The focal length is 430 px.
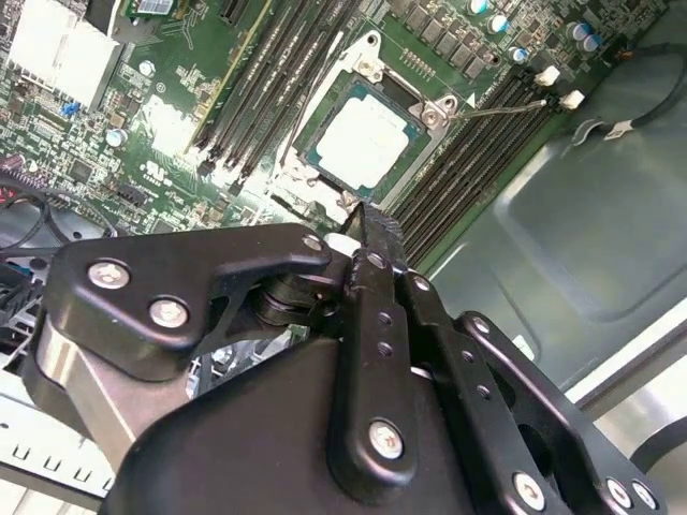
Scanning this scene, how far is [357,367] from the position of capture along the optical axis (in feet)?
0.254

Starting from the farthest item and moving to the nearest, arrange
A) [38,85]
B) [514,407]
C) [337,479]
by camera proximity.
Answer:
[38,85]
[514,407]
[337,479]

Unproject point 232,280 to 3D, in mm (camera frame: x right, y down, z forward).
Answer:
(-24, 6, 93)

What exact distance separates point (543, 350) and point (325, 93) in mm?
174

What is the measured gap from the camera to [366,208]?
16.5 cm

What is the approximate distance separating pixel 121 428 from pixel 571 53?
0.275 m

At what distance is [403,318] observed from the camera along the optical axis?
0.101 meters

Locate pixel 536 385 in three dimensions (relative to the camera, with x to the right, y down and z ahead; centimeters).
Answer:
(4.9, 3.3, 10.7)

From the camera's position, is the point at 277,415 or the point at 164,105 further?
the point at 164,105

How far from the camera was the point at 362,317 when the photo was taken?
9.3cm

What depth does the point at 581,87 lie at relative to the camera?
9.62 inches

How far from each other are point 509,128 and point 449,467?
0.226 m

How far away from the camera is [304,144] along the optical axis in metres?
0.254

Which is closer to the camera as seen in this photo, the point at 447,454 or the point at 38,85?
the point at 447,454

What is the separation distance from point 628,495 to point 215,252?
98mm

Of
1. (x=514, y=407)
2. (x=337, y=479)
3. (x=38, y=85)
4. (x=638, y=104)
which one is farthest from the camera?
(x=38, y=85)

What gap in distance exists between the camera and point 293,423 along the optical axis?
68mm

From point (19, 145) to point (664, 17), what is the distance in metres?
0.374

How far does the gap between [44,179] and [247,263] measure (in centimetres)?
24.2

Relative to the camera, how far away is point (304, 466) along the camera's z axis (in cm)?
6.2

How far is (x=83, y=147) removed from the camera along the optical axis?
0.839ft

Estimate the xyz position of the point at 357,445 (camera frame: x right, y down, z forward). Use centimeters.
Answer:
(0.2, 2.8, 6.1)

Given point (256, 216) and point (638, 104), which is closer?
point (638, 104)
